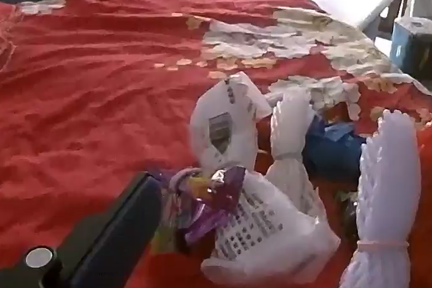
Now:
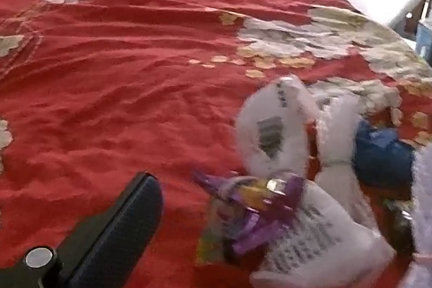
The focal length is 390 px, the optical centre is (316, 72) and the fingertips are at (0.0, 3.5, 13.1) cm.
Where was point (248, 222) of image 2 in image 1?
[197, 212]
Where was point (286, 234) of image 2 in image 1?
[231, 222]
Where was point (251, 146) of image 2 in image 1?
[202, 142]
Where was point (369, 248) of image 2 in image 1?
[311, 235]
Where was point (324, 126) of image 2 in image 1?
[275, 121]
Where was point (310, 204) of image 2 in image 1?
[253, 193]
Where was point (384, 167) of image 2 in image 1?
[339, 160]
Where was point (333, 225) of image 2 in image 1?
[275, 214]
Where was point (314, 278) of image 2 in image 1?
[257, 265]
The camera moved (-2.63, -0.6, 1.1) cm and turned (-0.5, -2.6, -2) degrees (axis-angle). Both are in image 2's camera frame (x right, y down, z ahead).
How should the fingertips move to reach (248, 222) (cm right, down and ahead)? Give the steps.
Match in image 1: (197, 212)
Lens distortion: too large to triangulate
Depth ≈ 21.2 cm
Right of the camera ≈ -3.9 cm
Down from the camera ≈ 8.7 cm
Offset = (right, down, depth) - fingertips = (-3.9, 8.7, 21.2) - (0.0, 3.5, 13.1) = (-3.9, 5.2, 8.1) cm
Between the fingers? no
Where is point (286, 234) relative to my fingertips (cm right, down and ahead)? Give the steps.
Match in image 1: (231, 222)
Lens distortion: too large to triangulate
Depth ≈ 20.4 cm
Right of the camera ≈ -1.7 cm
Down from the camera ≈ 9.0 cm
Offset = (right, down, depth) - fingertips = (-1.7, 9.0, 20.4) - (0.0, 3.5, 13.1) = (-1.7, 5.5, 7.3) cm
Between the fingers? no
